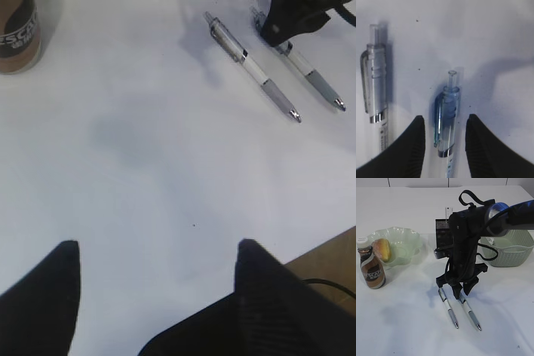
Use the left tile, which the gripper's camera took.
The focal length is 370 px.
Lateral offset direction of the coffee bottle at <4, 34> relative to the TCP: left or right? Format: JSON
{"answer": "left"}

Robot, how far up or down in your own frame do you need to shift to line up with the coffee bottle at <4, 34>, in mm? Format: JSON Count down as positive.
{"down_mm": -67}

Guess how far the coffee bottle at <4, 34> is from the lens. Give it in mm. Format: JSON
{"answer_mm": 272}

